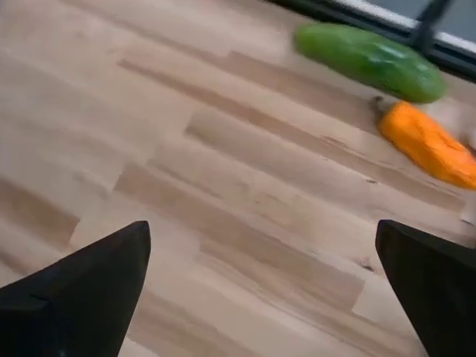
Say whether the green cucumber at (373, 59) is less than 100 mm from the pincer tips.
No

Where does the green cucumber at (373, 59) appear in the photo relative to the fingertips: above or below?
Above

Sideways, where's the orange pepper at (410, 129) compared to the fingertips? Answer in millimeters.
156 mm right

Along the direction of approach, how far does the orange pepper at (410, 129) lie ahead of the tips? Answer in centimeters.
21.6 cm

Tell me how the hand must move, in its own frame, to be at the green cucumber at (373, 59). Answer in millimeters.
122 mm right; 55 mm up; 245 mm forward

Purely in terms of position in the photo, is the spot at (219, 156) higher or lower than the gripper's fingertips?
Higher

